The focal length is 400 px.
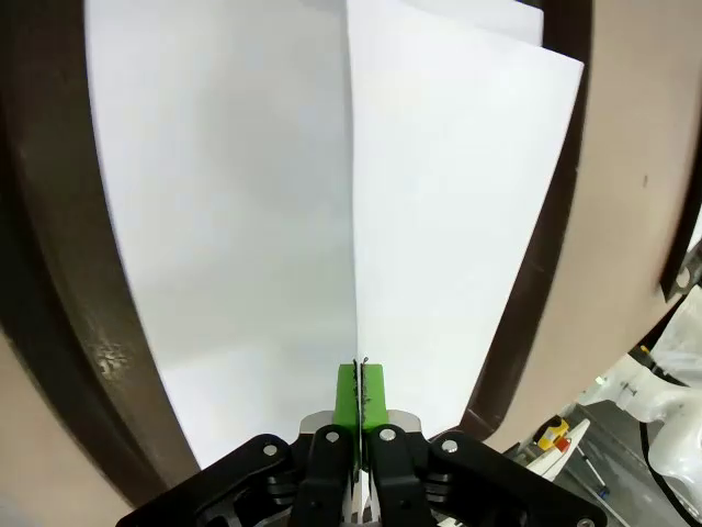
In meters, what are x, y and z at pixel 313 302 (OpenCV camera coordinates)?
(-0.017, 0.015, 0.178)

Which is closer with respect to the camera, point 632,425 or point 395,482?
point 395,482

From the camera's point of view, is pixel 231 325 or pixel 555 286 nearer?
pixel 231 325

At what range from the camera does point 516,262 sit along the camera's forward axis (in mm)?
239

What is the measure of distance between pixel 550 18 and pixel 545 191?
104 millimetres

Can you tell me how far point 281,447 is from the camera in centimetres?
9.4

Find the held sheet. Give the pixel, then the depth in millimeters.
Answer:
(461, 220), 192 millimeters

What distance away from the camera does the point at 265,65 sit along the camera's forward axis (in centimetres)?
12.3

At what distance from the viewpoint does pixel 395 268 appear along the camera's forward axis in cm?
18.7

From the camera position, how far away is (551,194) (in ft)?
0.71

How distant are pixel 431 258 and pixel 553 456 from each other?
1.13m

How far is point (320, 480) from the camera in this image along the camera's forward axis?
84mm

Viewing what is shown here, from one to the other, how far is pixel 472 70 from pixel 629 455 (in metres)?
3.59

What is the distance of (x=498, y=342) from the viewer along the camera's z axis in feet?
0.93

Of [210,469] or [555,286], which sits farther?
[555,286]

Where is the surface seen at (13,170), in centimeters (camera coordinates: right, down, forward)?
(-11.4, -3.3, 9.6)

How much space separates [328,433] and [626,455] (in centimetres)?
359.5

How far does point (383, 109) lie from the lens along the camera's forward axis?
14.9 cm
